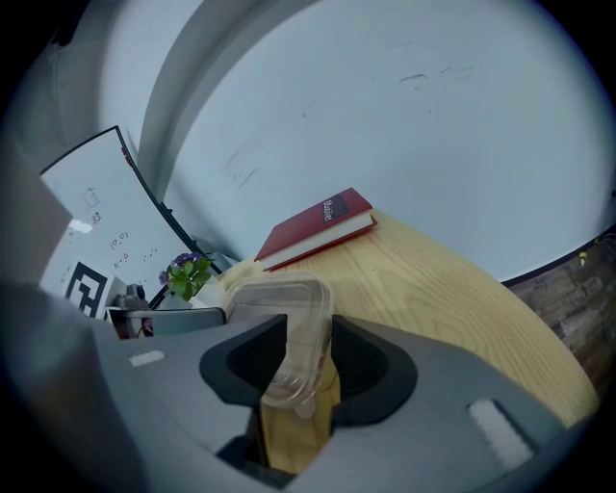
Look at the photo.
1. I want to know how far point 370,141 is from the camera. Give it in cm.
32.2 cm
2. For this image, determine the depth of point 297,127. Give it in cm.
35.3 cm
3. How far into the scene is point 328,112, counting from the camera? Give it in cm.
30.6 cm
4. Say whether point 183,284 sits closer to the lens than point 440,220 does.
Yep
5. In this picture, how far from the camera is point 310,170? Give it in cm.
42.4 cm
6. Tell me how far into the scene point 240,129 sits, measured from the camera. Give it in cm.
39.2 cm
